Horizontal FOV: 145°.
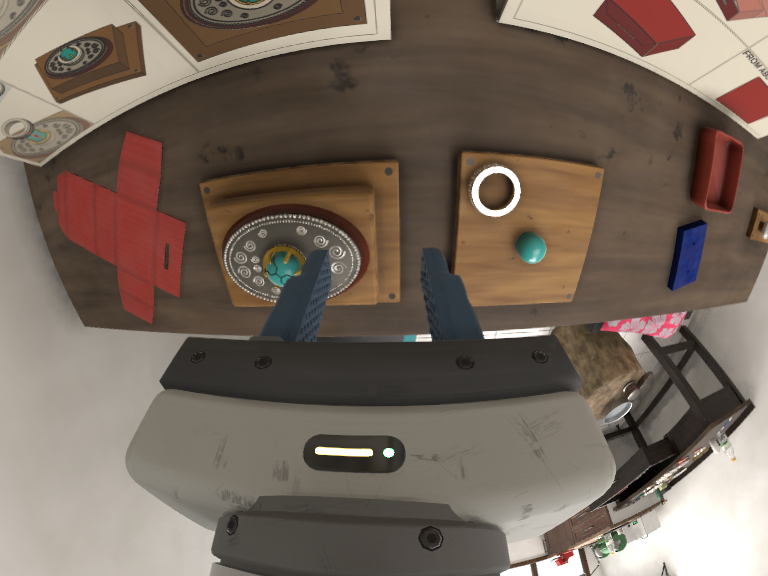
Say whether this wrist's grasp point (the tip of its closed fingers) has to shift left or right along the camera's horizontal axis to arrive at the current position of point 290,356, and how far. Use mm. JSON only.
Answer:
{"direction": "left", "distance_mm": 19}

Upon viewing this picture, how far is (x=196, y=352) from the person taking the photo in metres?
0.073

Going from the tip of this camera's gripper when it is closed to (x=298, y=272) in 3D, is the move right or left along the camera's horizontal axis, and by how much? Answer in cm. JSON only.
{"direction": "left", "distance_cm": 5.1}

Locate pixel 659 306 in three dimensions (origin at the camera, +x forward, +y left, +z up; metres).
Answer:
(0.286, -0.365, -0.025)

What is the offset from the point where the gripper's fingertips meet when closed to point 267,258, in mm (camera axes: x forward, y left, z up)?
(33, 75, 7)

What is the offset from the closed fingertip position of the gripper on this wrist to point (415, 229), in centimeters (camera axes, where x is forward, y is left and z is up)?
(7.8, -3.0, 3.5)

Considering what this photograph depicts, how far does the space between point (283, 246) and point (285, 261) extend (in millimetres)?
12

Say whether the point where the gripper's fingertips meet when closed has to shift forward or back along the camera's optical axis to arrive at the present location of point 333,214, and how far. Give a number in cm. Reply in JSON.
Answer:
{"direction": "forward", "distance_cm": 3.1}

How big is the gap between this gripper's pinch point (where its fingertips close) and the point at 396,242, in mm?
76

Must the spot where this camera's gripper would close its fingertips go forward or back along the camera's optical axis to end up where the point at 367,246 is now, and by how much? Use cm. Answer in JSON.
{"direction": "forward", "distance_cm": 4.4}

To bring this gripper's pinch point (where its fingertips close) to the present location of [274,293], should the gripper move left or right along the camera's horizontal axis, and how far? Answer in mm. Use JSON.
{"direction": "left", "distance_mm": 79}

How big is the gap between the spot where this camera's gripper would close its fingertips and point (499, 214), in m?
0.111

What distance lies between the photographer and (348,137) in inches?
7.96

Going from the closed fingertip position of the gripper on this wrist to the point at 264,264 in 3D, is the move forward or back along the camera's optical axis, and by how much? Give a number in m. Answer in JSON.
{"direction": "forward", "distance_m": 0.035}

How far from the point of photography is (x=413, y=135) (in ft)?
0.660

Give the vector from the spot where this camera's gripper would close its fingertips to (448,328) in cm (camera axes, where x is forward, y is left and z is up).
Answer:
(-6.1, -2.7, -2.7)

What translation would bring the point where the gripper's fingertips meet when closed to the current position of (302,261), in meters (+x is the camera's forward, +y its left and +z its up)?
(0.034, 0.050, 0.005)

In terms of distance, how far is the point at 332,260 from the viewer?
20.6 cm

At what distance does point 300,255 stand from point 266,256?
25 mm
